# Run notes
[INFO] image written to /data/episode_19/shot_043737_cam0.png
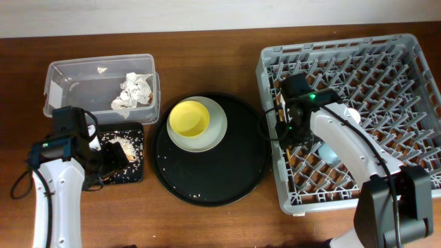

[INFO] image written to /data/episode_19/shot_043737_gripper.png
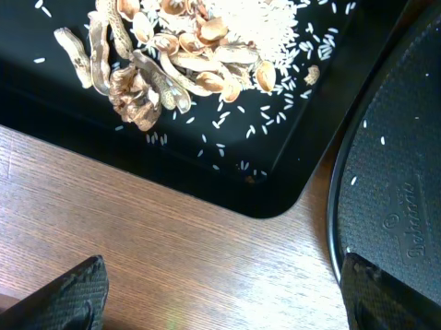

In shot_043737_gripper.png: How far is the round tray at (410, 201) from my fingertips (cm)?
Around 21.1 cm.

